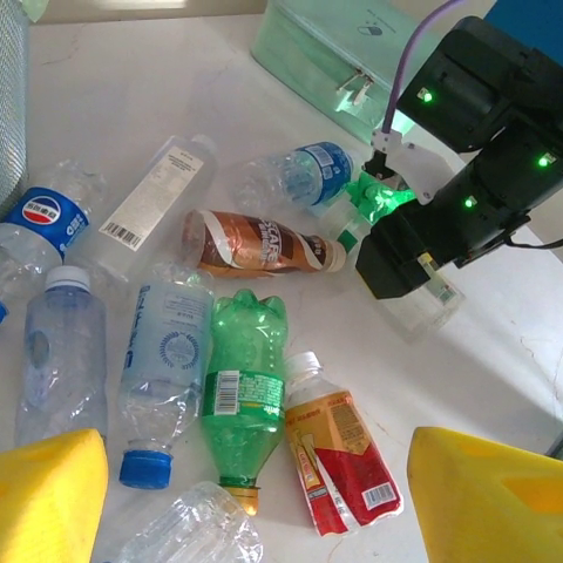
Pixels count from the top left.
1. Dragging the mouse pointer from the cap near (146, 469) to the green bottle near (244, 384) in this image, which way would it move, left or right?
right
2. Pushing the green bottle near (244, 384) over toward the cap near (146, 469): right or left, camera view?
left
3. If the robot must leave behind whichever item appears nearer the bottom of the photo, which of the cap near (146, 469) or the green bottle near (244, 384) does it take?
the green bottle
